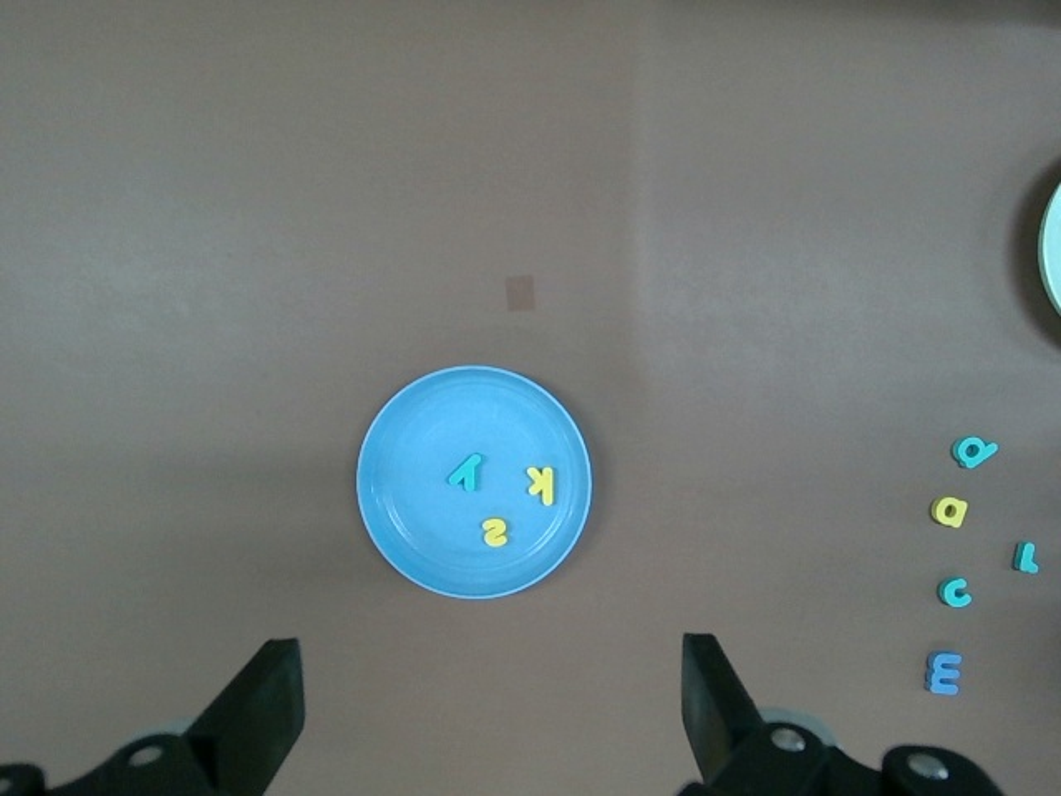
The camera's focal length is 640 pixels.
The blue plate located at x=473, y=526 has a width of 199 mm.
